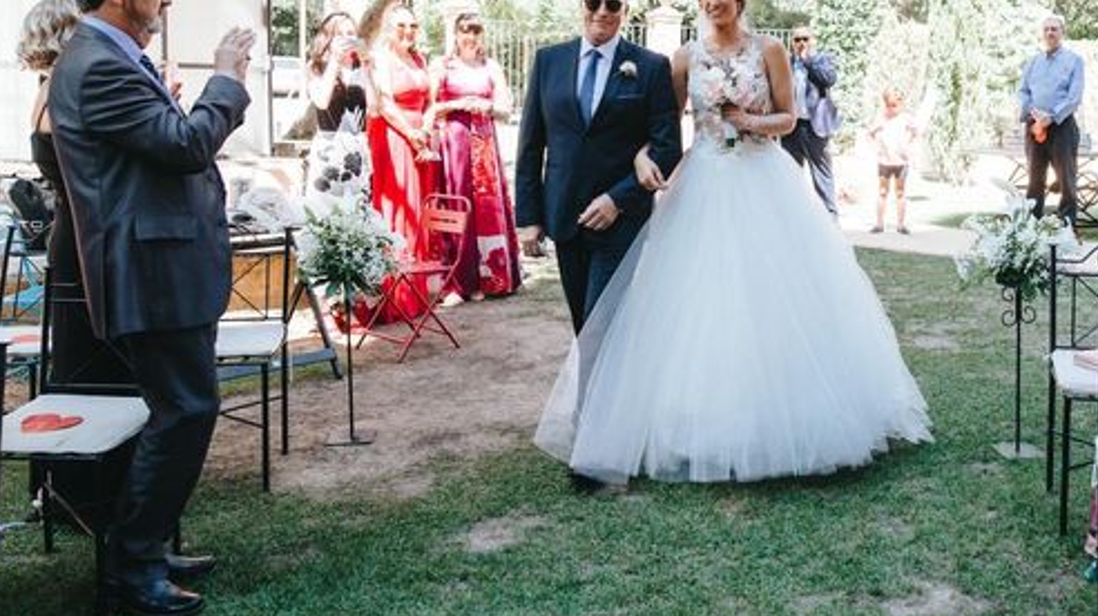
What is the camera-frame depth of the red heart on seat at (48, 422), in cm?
345.4
